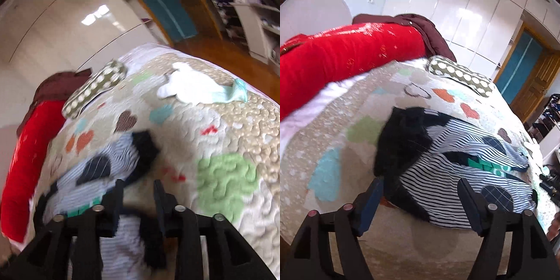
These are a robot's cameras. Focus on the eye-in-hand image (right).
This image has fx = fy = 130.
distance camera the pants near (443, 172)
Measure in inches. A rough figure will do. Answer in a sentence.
The distance from the camera to the pants near (443, 172) is 9 in.
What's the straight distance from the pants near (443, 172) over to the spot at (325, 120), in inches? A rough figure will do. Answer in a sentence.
From the pants near (443, 172) to the spot at (325, 120) it is 11 in.
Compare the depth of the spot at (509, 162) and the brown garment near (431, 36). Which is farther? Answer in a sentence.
Depth comparison of the spot at (509, 162) and the brown garment near (431, 36): the farther is the brown garment near (431, 36).
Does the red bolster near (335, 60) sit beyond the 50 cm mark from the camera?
No.
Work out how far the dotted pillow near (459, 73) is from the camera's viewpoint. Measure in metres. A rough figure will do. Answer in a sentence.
In camera coordinates, the dotted pillow near (459, 73) has a depth of 0.63 m.
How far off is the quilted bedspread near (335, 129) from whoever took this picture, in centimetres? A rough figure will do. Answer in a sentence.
Looking through the camera, the quilted bedspread near (335, 129) is about 24 cm away.
